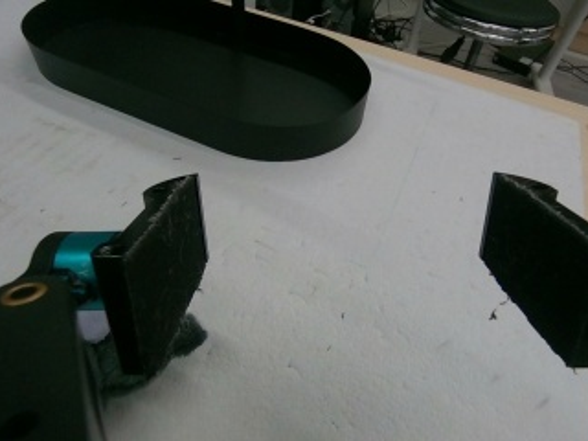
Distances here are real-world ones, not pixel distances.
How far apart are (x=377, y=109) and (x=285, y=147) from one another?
10.9 cm

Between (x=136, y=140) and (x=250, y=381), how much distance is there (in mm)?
190

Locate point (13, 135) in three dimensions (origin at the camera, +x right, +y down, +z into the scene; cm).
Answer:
(-19.1, -5.9, 28.0)

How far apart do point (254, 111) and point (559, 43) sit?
1.828 metres

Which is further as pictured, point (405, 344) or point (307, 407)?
point (405, 344)

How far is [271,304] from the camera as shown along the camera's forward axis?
0.205 meters

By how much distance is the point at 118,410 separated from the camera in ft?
0.548

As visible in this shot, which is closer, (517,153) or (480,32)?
(517,153)

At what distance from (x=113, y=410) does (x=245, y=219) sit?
118 mm

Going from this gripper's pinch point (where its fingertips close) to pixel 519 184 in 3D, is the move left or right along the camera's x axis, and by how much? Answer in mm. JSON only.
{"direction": "right", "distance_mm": 41}

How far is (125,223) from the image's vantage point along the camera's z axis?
0.769 feet

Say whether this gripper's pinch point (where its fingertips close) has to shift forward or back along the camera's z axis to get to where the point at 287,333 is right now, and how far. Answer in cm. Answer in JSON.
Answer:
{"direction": "forward", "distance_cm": 8.3}

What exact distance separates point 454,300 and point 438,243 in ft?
0.130

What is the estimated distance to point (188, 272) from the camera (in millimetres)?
100

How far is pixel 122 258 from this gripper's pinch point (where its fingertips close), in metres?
0.060

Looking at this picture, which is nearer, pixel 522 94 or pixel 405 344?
pixel 405 344

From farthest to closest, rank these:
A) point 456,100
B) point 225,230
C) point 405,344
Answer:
point 456,100
point 225,230
point 405,344

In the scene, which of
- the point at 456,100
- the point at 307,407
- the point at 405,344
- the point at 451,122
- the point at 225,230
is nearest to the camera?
the point at 307,407

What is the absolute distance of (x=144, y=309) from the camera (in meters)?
0.078

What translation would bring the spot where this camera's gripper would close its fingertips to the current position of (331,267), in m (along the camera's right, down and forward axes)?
(0.007, 0.020, 0.111)

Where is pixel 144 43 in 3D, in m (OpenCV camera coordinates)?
(-0.141, -0.167, 0.381)

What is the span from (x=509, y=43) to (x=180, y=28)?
0.791m

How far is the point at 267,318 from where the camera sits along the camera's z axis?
19.9cm

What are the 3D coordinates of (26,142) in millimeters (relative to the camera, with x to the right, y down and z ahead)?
(-180, -53, 275)

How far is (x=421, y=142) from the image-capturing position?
308mm

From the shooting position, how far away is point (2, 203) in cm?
23.9

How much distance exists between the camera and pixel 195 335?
0.165 m
